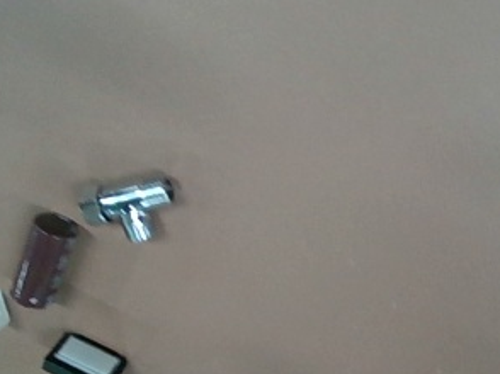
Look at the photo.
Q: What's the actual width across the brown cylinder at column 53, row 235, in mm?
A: 28 mm
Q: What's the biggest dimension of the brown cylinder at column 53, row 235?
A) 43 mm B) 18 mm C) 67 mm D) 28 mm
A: C
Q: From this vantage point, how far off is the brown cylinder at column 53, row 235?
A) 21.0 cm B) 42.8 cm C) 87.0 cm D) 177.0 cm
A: B
